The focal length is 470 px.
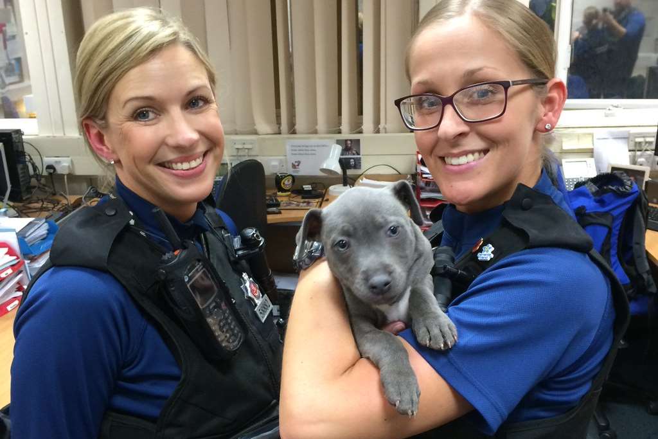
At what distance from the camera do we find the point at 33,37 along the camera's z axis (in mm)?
3283

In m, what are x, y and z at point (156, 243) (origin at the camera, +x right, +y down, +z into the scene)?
(-0.38, 0.05, 1.02)

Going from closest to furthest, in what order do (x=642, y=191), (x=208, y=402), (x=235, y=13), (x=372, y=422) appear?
1. (x=372, y=422)
2. (x=208, y=402)
3. (x=642, y=191)
4. (x=235, y=13)

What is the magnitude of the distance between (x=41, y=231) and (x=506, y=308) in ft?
6.67

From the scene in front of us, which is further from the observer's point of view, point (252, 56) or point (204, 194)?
point (252, 56)

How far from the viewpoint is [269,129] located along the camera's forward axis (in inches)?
134

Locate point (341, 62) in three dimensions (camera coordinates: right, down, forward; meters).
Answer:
(0.09, -1.09, 3.24)

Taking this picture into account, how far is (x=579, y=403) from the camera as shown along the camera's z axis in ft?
2.75

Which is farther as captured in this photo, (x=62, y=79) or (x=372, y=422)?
(x=62, y=79)

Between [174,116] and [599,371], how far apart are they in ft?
3.35

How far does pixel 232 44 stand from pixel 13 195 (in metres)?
1.77

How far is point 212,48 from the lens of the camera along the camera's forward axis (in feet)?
10.7

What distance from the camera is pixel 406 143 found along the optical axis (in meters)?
3.24

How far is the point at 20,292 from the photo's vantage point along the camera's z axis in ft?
6.16

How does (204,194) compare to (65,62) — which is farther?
(65,62)

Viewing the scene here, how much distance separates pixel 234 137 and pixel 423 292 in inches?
104

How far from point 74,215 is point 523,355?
2.96ft

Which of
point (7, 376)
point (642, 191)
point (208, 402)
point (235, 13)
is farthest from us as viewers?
point (235, 13)

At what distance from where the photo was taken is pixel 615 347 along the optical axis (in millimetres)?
860

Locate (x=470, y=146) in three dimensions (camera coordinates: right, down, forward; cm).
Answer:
(28, -15, 93)

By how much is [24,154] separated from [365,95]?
230 centimetres

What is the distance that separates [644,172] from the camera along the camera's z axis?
2715mm

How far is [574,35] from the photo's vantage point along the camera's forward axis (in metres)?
3.40
